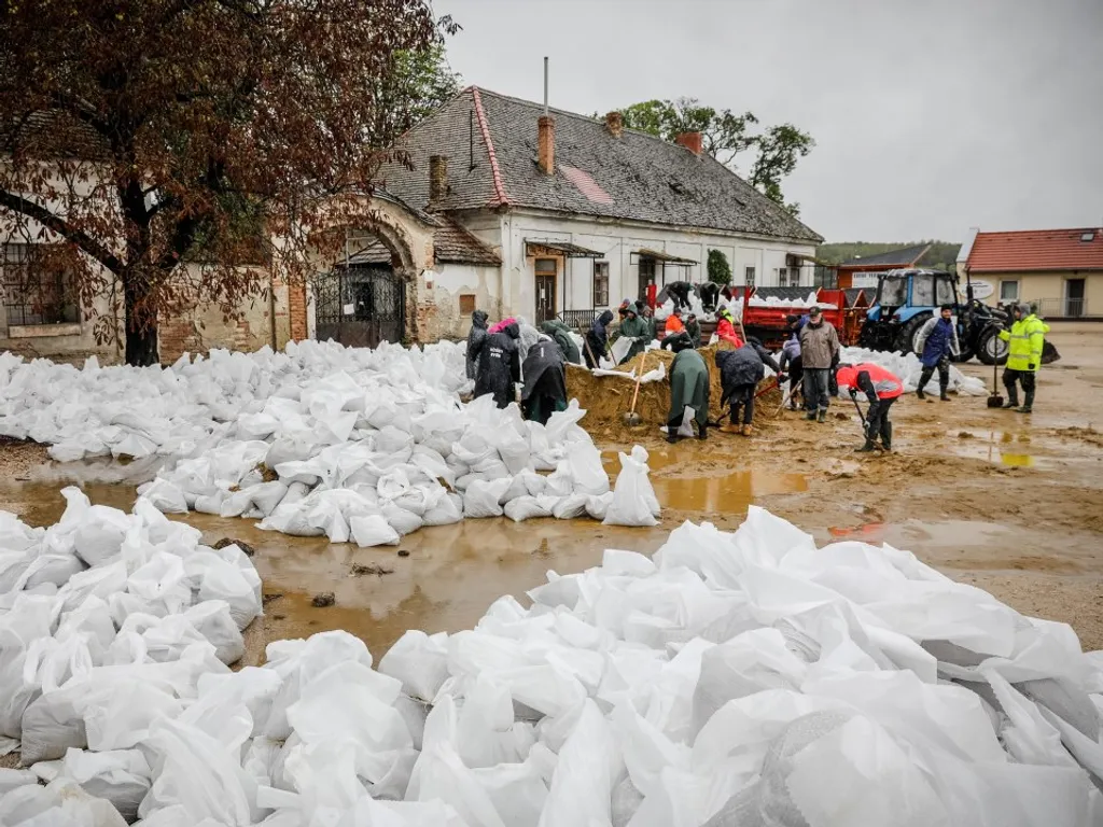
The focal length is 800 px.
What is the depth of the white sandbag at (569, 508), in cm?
593.8
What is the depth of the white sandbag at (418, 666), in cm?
272.9
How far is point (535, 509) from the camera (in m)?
5.969
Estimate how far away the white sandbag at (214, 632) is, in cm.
360.2
